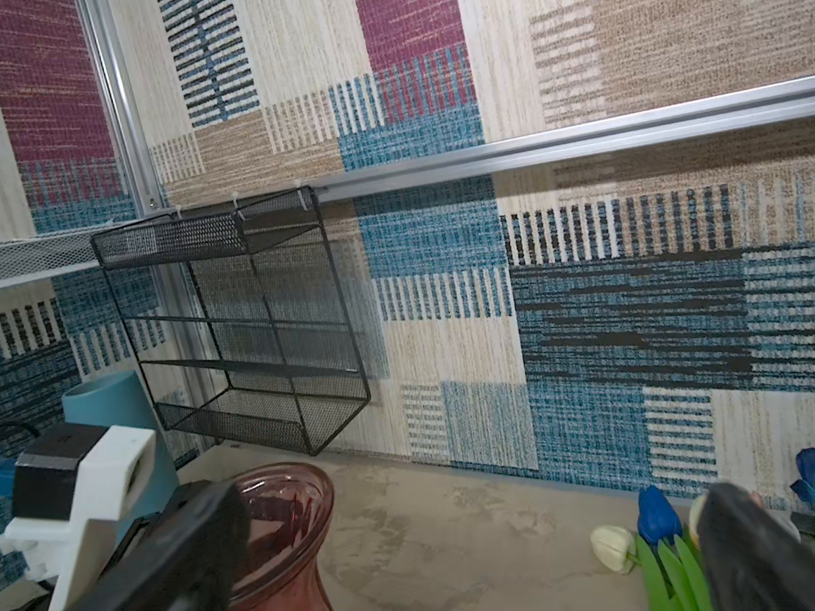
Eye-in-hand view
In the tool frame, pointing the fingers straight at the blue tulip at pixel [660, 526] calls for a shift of 16.6 cm to the right and 30.2 cm down.
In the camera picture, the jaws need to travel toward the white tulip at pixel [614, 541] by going down.
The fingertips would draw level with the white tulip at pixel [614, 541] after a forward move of 21.3 cm.
